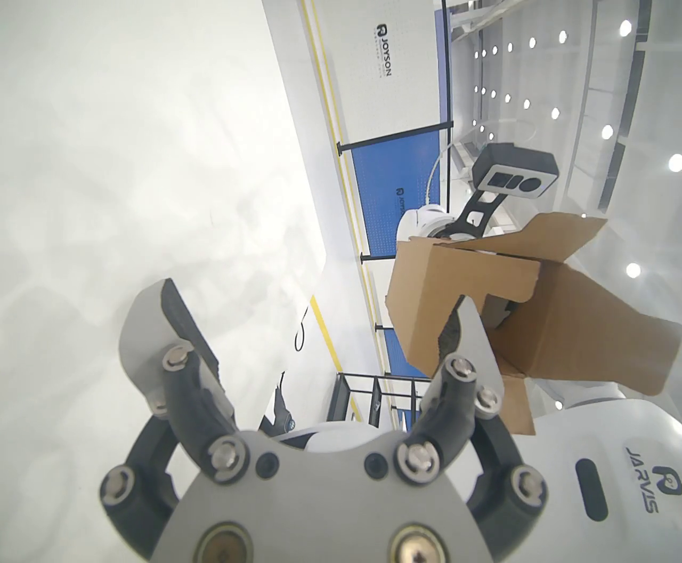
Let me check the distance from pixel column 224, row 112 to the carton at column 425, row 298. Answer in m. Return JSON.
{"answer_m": 0.36}
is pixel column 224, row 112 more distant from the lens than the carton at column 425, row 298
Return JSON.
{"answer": true}
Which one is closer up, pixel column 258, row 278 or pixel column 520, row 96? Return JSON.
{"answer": "pixel column 258, row 278"}
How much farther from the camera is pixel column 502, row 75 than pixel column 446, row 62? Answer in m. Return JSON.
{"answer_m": 1.94}
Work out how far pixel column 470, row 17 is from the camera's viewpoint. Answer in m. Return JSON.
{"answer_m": 3.17}
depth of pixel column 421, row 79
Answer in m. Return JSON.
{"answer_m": 2.26}
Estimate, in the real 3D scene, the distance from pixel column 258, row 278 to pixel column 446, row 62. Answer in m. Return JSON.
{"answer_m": 2.92}
